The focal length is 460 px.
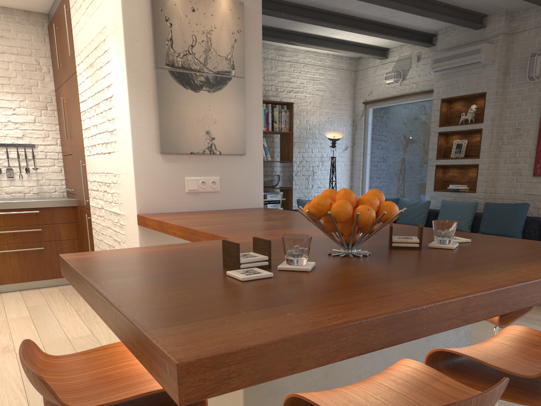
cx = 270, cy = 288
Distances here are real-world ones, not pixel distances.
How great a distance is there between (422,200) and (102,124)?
5189 millimetres

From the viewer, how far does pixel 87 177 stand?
4.25 metres

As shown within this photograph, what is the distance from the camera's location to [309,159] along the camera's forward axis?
7.75 meters

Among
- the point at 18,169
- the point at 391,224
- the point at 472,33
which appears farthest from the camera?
the point at 472,33

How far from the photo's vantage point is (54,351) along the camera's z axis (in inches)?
124

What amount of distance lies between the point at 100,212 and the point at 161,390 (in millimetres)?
3234

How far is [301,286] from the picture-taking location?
1.16m

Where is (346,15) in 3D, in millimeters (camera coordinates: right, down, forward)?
(928, -3349, 5636)

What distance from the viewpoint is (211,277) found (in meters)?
1.26

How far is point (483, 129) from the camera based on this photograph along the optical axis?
591 centimetres

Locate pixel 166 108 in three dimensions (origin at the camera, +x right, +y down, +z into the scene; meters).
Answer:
(-0.69, -1.18, 3.03)

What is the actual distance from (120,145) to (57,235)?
6.71 ft

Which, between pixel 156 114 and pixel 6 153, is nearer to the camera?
pixel 156 114

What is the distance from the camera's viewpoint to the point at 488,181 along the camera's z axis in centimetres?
599

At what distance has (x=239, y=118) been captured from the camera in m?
3.32

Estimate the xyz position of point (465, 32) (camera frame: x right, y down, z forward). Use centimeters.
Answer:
(252, -330, 593)

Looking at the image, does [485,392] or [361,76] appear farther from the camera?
[361,76]

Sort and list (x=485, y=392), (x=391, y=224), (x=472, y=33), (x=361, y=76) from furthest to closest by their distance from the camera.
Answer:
(x=361, y=76) → (x=472, y=33) → (x=391, y=224) → (x=485, y=392)

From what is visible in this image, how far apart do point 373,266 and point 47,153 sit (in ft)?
16.0

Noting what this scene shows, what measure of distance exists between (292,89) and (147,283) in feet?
22.7

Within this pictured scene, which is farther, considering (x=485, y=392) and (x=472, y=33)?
(x=472, y=33)

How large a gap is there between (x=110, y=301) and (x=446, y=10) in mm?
5931

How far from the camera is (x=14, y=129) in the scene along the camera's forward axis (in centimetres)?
492
